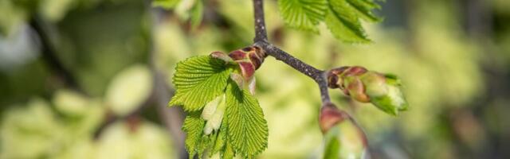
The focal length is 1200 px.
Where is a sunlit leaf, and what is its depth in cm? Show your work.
Pixel: (198, 82)
Endpoints: (170, 105), (222, 61)
Size in the image = sqrt((222 - 170)^2 + (105 - 61)^2) = 68 px
Real size ≈ 1.2 cm
Distance = focal length * real size / size in the image = 1200 * 1.2 / 68 = 21.2 cm
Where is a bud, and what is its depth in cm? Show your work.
Pixel: (369, 87)
Endpoints: (328, 71), (406, 102)
Size in the image = sqrt((406 - 328)^2 + (102 - 71)^2) = 84 px
Real size ≈ 1.5 cm
Distance = focal length * real size / size in the image = 1200 * 1.5 / 84 = 21.4 cm
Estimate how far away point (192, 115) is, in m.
0.215
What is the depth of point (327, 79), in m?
0.214
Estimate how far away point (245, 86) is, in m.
0.212
